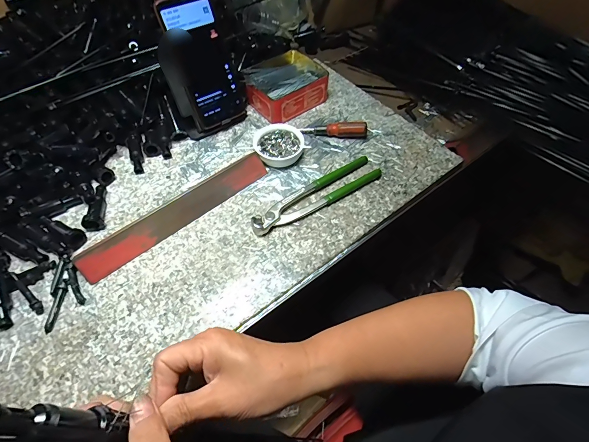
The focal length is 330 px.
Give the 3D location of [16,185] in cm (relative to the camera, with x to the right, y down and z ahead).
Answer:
(-37.0, -4.7, 44.1)

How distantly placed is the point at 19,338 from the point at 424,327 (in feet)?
1.346

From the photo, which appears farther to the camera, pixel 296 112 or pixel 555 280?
pixel 555 280

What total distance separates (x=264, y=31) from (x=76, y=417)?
70.5 cm

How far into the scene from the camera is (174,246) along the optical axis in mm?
412

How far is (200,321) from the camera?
35.9 cm

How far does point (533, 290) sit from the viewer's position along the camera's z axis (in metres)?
1.174

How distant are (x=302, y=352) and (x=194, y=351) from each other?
82mm

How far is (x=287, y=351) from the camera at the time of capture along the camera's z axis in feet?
0.834

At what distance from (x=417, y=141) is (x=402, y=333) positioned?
0.342 meters

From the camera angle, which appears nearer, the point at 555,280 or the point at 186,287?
the point at 186,287

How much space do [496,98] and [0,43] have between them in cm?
78.6

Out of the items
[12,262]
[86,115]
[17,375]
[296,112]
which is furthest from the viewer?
[296,112]

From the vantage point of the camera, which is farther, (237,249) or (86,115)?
(86,115)

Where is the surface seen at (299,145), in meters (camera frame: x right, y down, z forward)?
(0.008, -0.112, 0.490)

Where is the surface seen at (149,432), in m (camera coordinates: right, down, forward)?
(-0.089, 0.131, 0.203)

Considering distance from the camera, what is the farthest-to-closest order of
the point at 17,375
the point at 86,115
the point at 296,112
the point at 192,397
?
the point at 296,112 > the point at 86,115 > the point at 17,375 > the point at 192,397

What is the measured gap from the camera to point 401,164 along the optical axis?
1.628ft

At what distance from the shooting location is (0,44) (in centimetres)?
48.8

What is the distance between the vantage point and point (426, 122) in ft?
1.947

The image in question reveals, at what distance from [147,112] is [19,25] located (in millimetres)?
227

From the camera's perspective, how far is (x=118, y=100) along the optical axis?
48.8 centimetres

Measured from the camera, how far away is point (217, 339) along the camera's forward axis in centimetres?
24.5
